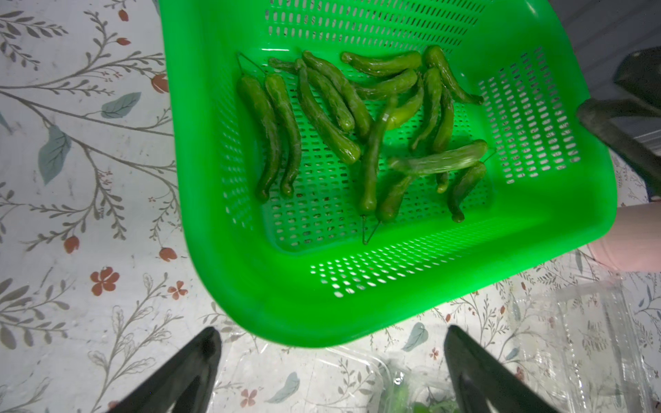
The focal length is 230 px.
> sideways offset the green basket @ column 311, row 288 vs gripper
About 0.4 in left.
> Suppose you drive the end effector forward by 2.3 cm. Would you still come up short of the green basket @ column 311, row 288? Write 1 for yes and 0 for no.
1
